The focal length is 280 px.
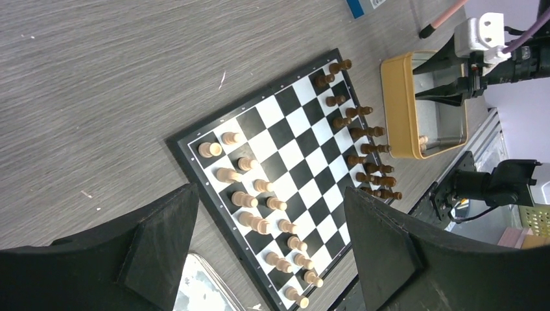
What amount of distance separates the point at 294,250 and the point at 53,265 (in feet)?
1.147

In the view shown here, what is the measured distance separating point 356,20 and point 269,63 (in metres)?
0.199

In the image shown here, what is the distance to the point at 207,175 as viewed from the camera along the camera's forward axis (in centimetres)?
31.1

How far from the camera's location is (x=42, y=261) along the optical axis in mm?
50

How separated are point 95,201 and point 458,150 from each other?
728 millimetres

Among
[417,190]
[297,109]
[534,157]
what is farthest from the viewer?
[534,157]

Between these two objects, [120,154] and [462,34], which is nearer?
[120,154]

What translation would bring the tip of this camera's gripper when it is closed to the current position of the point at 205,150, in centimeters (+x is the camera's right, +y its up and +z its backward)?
(-7.2, 2.4, -15.1)

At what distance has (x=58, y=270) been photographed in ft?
0.175

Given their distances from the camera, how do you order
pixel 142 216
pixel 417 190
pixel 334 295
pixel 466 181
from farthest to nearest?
1. pixel 466 181
2. pixel 417 190
3. pixel 334 295
4. pixel 142 216

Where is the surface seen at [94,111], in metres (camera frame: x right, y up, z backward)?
(-0.173, 0.042, -0.267)

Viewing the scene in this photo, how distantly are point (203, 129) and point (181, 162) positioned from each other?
44mm

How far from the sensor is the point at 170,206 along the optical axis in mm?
110

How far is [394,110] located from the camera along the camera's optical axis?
0.492 m

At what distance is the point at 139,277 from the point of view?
0.084 metres

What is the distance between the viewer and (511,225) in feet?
2.733

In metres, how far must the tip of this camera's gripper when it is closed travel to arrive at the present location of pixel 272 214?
0.215

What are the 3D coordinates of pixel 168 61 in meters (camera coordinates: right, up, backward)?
(-0.115, 0.103, -0.304)

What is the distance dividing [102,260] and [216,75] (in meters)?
0.294

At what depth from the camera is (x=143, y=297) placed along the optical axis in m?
0.087

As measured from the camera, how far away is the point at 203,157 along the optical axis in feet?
1.011

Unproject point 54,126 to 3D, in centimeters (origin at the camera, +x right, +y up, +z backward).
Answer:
(-19.9, 2.7, -25.0)

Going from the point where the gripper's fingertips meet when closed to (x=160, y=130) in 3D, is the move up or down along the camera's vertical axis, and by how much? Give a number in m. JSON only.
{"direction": "up", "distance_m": 0.046}

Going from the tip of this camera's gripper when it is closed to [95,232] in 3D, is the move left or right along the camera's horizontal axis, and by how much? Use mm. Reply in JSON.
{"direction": "left", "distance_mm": 50}

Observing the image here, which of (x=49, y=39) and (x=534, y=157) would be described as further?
(x=534, y=157)

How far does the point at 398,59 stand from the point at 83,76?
1.479ft

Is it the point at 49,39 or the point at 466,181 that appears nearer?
the point at 49,39
